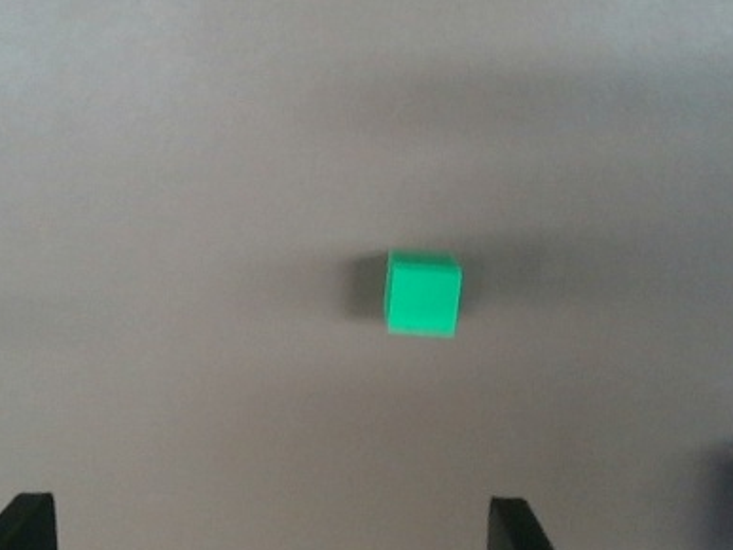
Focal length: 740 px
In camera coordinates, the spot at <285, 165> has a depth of 39.0 centimeters.
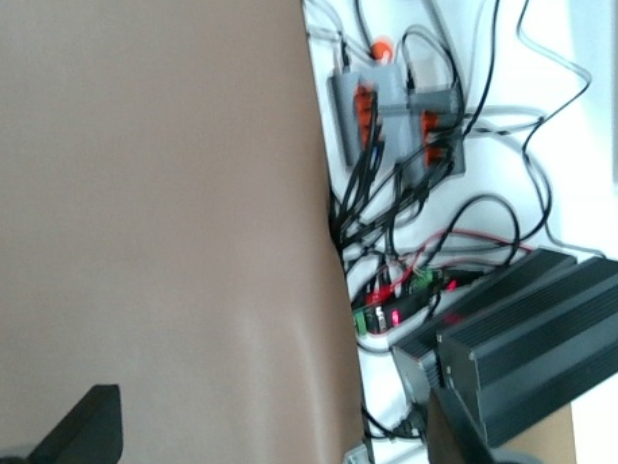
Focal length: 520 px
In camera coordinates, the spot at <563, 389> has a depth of 52.5 centimeters.
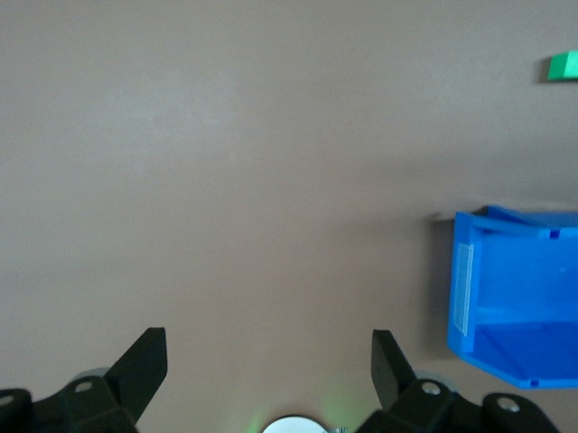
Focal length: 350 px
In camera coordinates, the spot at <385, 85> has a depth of 56.1 centimeters.
